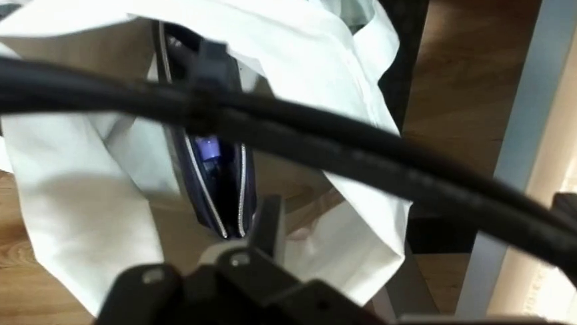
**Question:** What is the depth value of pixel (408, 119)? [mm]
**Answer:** 1009 millimetres

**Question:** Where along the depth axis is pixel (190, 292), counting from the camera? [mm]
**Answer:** 114 millimetres

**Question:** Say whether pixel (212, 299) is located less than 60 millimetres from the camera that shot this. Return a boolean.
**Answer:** false

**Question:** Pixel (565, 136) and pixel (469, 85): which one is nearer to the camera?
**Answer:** pixel (565, 136)

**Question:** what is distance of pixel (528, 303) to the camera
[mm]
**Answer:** 230 millimetres

